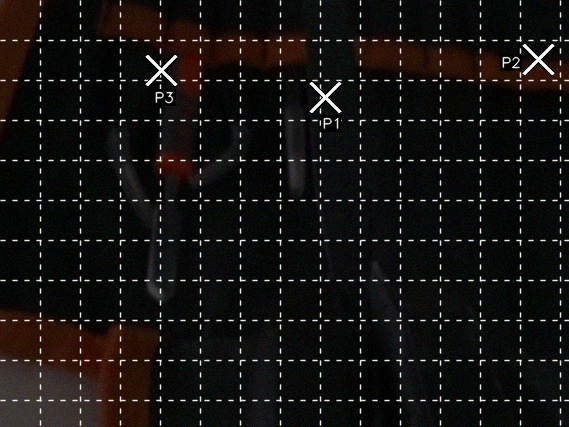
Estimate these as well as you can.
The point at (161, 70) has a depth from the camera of 21.1 centimeters.
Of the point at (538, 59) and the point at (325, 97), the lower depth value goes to the point at (325, 97).
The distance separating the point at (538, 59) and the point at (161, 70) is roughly 12.1 centimeters.
